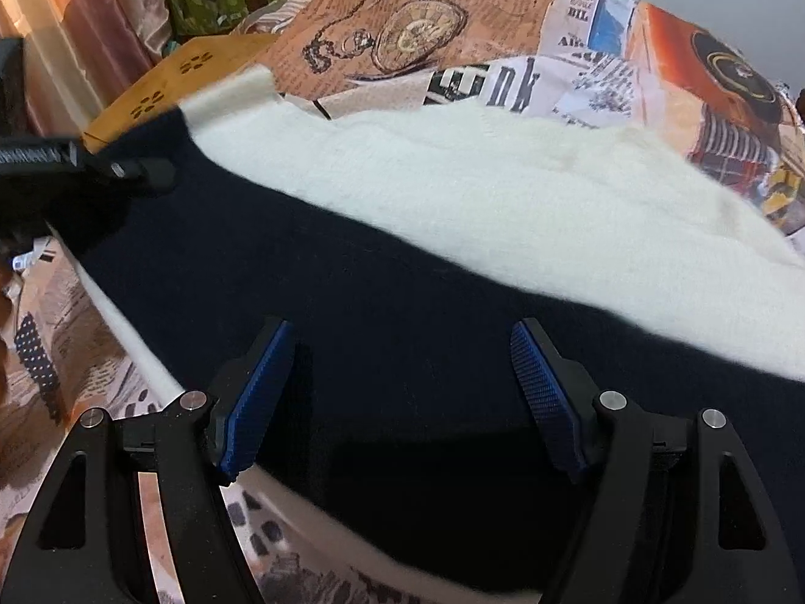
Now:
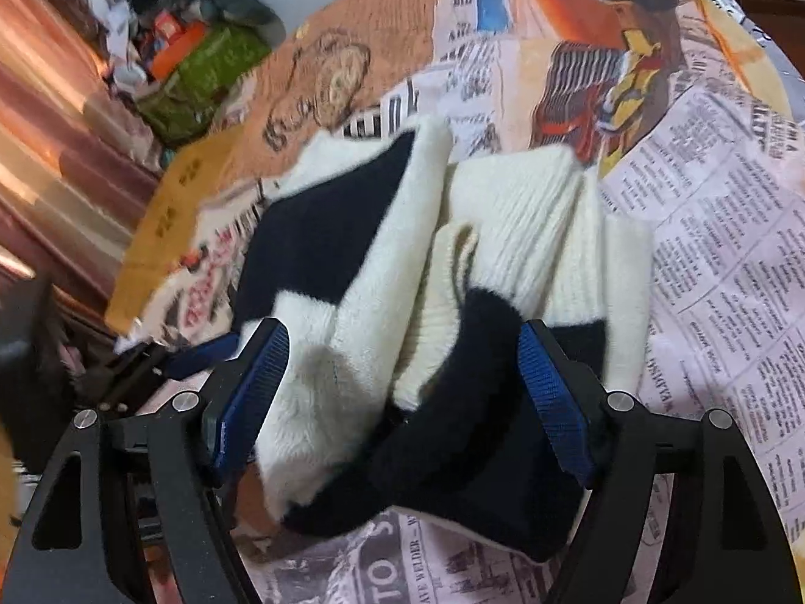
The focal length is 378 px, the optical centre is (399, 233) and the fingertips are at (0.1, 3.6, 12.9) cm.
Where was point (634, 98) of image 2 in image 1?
[785, 194]
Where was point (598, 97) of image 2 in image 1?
[754, 175]
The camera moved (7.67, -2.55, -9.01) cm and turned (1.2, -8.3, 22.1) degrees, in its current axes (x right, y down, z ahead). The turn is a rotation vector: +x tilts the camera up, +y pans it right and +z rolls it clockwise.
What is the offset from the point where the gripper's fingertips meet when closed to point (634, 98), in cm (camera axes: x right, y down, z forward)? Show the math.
In image 1: (785, 194)
Lens distortion: too large to triangulate
Depth ≈ 19.2 cm
Right of the camera ≈ 14.7 cm
Down from the camera ≈ -8.5 cm
From the fingertips = (right, down, depth) - fingertips = (14.7, -8.5, 19.2) - (0.1, 3.6, 12.9) = (14.6, -12.1, 6.3) cm
Between the fingers? no
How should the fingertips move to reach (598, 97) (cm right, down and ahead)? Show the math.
In image 1: (754, 175)
Lens distortion: too large to triangulate
Depth ≈ 21.2 cm
Right of the camera ≈ 13.0 cm
Down from the camera ≈ -9.0 cm
From the fingertips = (right, down, depth) - fingertips = (13.0, -9.0, 21.2) - (0.1, 3.6, 12.9) = (12.9, -12.6, 8.3) cm
Between the fingers? no
